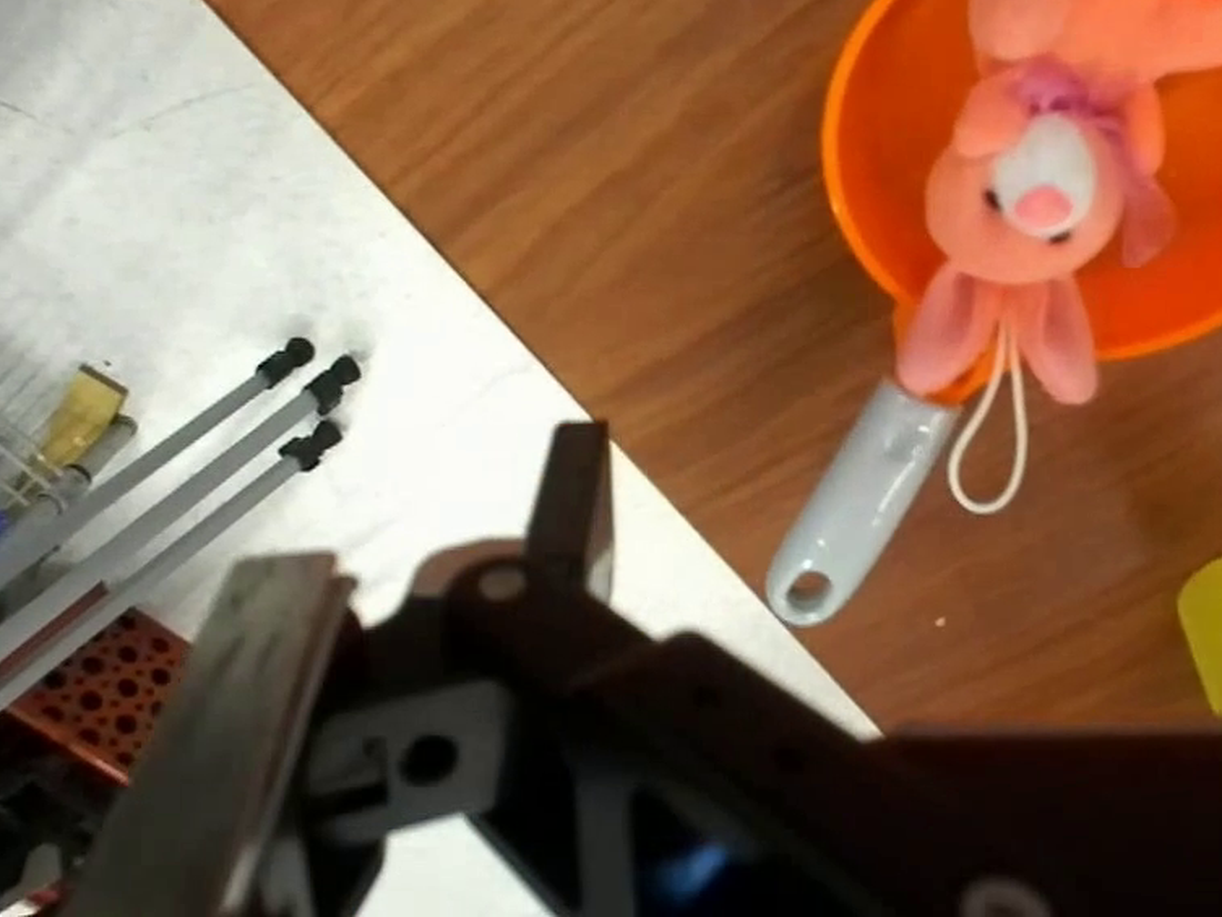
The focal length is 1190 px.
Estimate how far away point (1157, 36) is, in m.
0.199
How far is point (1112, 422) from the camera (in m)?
0.274
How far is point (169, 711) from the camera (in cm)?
9.6
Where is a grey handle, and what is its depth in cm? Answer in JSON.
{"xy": [888, 456], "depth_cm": 25.2}
